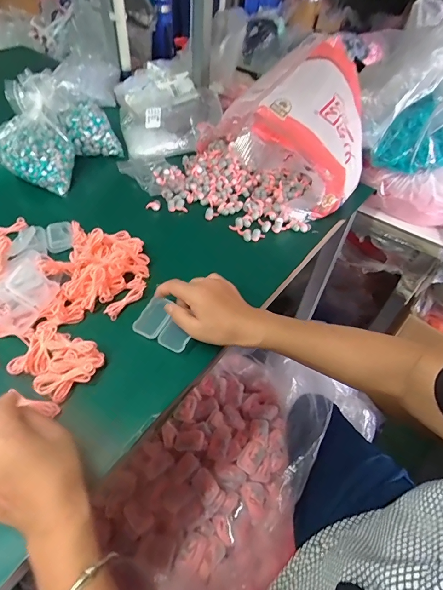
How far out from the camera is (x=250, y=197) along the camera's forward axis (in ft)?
2.132

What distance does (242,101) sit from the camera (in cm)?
62.3

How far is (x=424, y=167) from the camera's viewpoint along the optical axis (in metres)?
0.683

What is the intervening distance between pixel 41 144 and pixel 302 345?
1.827ft

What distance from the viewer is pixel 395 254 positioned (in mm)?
807

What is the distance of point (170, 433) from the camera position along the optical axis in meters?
0.690

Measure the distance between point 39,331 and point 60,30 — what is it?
3.990ft

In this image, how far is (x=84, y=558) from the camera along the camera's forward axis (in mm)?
259

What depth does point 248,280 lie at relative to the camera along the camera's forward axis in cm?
67.1

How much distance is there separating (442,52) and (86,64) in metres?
0.811

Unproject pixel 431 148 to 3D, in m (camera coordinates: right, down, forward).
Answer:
(0.403, -0.281, 0.674)

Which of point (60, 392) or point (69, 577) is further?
point (60, 392)

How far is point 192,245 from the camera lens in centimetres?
65.1

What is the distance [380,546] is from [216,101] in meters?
0.794

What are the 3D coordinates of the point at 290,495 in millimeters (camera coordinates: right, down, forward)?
(102, 295, 522)

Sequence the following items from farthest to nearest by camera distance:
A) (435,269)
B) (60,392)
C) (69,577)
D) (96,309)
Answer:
(435,269)
(96,309)
(60,392)
(69,577)

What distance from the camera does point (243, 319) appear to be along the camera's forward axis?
0.405m

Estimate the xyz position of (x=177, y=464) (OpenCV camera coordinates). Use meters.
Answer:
(-0.081, 0.312, 0.654)

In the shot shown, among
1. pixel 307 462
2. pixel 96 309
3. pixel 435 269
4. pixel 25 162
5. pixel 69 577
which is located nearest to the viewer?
pixel 69 577

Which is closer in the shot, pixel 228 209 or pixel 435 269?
pixel 228 209

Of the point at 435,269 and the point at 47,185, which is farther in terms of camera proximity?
the point at 435,269

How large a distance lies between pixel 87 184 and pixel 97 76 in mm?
376

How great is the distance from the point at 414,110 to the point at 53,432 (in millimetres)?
819
